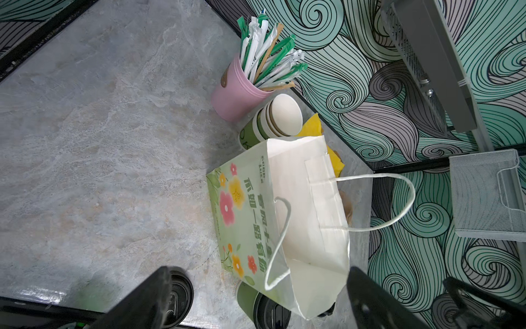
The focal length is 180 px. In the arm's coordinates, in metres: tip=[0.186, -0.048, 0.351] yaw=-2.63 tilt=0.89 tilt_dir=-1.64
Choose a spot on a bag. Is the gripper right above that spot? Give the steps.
Bag: pixel (253, 185)
Going straight down, the gripper lands at: (163, 230)
Gap right in the image ~ 0.086 m
Gap up in the image ~ 0.067 m
Image right, in the arm's axes = (cos(yaw), sin(yaw)) = (cos(-2.63), sin(-2.63)) = (-0.872, -0.490)
Image up, in the arm's axes = (-sin(yaw), cos(yaw)) = (0.490, -0.872)
Move = gap right * image right + gap up * image up = 0.086 * (-0.872, -0.490) + 0.067 * (0.490, -0.872) = (-0.042, -0.101) m
New position = tip + move = (0.186, -0.048) + (-0.042, -0.101) = (0.144, -0.149) m
Distance to move = sqrt((-0.042)**2 + (-0.101)**2) = 0.109 m
Lined up (within 0.02 m)? 0.109 >= 0.02, so no
